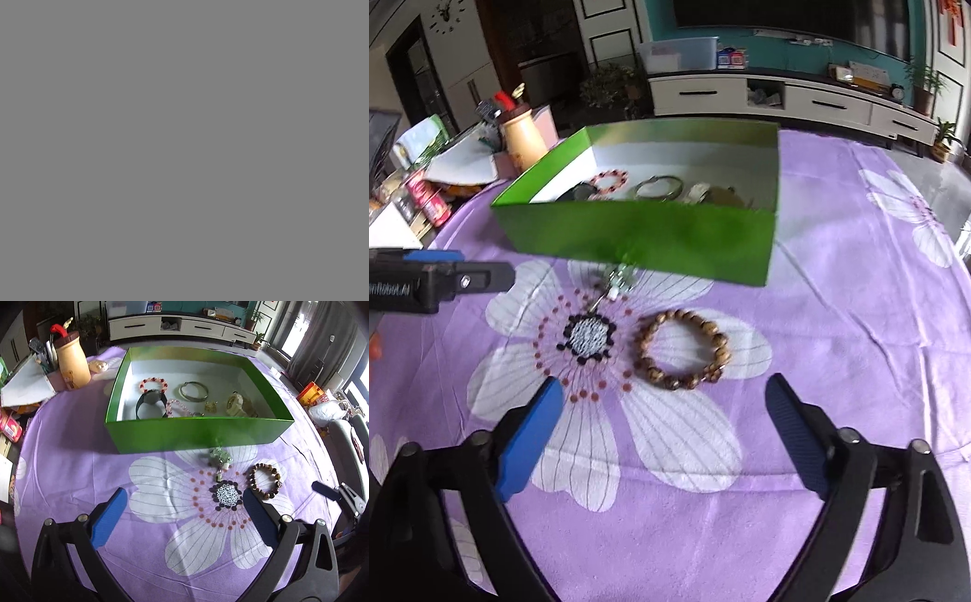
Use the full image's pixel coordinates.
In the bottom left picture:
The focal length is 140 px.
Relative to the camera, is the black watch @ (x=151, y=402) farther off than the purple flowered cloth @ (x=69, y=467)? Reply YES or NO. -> YES.
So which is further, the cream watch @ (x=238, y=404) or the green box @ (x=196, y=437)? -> cream watch
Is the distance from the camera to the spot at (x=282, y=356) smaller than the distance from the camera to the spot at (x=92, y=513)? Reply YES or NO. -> NO.
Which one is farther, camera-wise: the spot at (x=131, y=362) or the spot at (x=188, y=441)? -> spot at (x=131, y=362)
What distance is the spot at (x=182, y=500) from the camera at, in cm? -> 17.6
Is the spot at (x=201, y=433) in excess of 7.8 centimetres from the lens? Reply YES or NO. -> YES.
